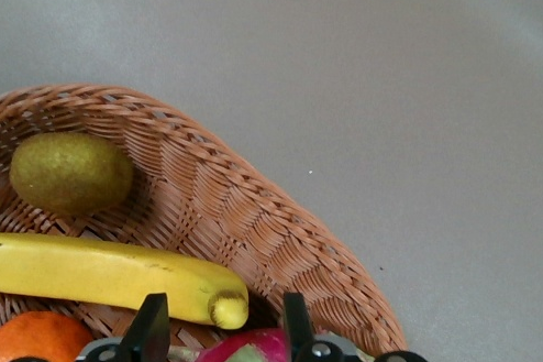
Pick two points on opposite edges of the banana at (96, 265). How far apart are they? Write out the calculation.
Physical span ≈ 3.6 cm
Edges: (90, 302), (100, 241)
Apparent span = √((100 − 90)² + (302 − 241)²) = 62 px
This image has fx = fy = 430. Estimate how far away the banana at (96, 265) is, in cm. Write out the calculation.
Distance from the camera = focal length × physical span ÷ apparent span = 430 × 3.6 ÷ 62 = 25.0 cm
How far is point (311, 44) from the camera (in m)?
0.323
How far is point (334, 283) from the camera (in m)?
0.243
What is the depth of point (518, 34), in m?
0.322
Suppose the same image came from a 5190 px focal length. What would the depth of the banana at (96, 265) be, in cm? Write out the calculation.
Distance from the camera = focal length × physical span ÷ apparent span = 5190 × 3.6 ÷ 62 = 301.4 cm
